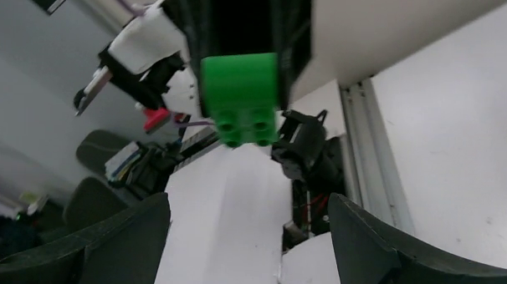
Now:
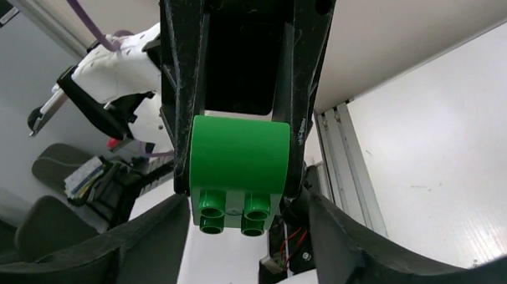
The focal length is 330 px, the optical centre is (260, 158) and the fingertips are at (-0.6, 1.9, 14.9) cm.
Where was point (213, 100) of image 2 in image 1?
[226, 49]
